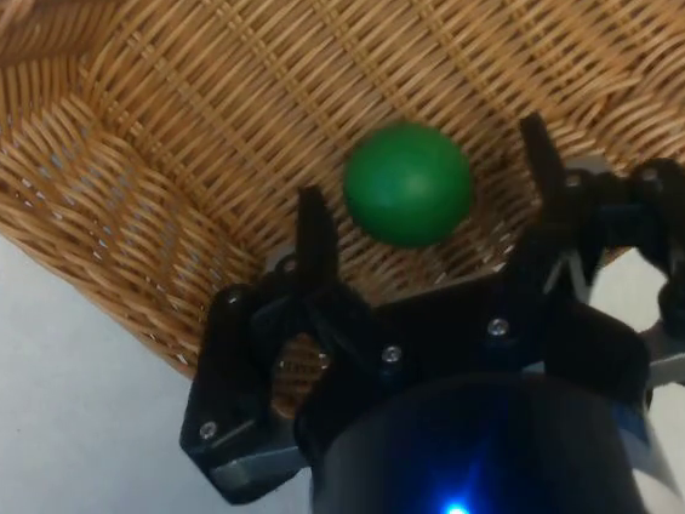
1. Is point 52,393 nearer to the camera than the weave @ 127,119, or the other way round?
Depth-wise, of the weave @ 127,119 and point 52,393, the nearer is the weave @ 127,119.
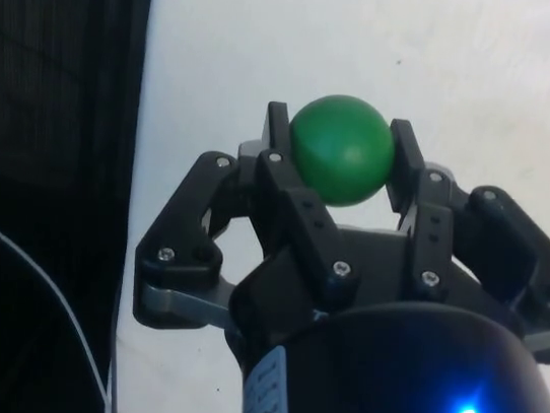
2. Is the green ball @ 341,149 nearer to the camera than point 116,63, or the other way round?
Depth-wise, of point 116,63 and the green ball @ 341,149, the nearer is the green ball @ 341,149.
